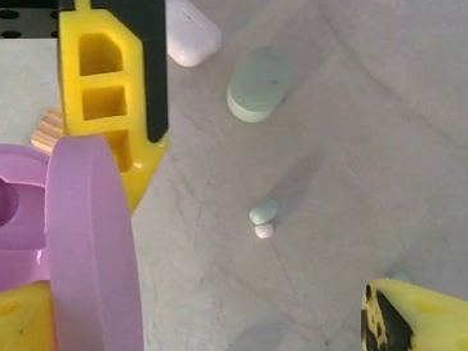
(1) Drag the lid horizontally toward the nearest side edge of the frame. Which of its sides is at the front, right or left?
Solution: left
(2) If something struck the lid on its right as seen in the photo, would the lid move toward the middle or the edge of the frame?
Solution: the edge
